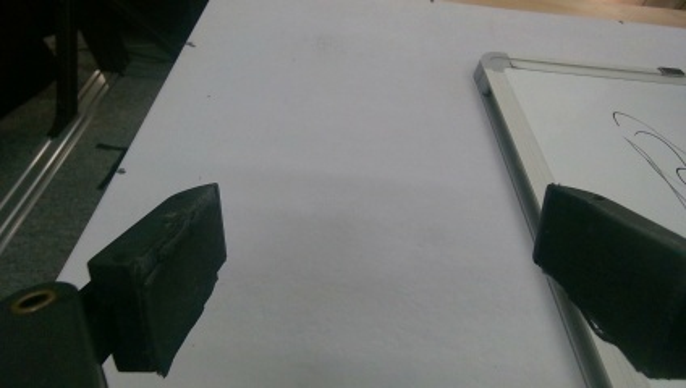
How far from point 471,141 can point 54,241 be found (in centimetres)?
98.3

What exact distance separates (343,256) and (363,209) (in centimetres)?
3.0

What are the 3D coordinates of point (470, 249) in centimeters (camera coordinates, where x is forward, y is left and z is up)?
(17.6, -6.4, -2.8)

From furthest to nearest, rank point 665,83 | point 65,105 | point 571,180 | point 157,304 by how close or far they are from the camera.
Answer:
point 65,105 → point 665,83 → point 571,180 → point 157,304

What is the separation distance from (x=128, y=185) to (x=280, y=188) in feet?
0.25

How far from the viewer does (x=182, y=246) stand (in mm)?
71

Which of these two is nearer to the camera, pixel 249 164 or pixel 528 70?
pixel 249 164

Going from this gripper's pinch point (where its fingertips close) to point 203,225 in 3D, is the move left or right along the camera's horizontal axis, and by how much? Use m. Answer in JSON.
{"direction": "left", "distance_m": 0.042}

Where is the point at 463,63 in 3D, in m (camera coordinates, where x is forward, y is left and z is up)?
(0.283, -0.097, 0.106)

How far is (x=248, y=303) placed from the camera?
0.486 ft

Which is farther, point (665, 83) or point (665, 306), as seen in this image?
point (665, 83)

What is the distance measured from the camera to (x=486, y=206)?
0.639 feet

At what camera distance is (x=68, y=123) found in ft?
3.39

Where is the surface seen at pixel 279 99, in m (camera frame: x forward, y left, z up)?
(0.232, 0.042, 0.063)

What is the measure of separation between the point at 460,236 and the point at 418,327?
0.179 feet

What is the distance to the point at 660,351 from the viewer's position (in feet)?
0.21

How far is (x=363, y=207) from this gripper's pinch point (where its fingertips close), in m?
0.07

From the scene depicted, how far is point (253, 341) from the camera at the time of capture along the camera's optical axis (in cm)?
13.9

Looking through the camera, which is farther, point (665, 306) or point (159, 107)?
point (159, 107)

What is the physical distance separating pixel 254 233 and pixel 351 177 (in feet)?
0.20

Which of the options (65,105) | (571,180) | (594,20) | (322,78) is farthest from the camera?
(65,105)

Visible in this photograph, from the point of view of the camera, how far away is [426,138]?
0.22 m

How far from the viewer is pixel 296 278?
15.7 centimetres

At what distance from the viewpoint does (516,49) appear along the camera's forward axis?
30.7 centimetres

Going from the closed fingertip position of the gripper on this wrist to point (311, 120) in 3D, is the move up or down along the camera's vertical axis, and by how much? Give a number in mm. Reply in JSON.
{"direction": "up", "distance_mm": 49}

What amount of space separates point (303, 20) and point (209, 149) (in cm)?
16.5

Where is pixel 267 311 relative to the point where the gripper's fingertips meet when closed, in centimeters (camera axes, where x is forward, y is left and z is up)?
(3.5, 4.1, -4.7)
